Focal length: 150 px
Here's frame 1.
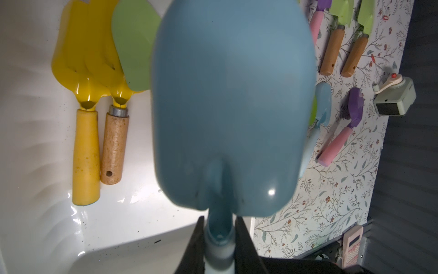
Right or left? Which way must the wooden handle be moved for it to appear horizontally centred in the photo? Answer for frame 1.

Right.

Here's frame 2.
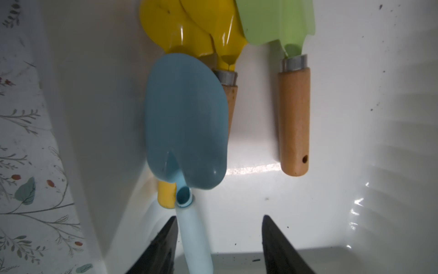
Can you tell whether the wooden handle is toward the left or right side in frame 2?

Right.

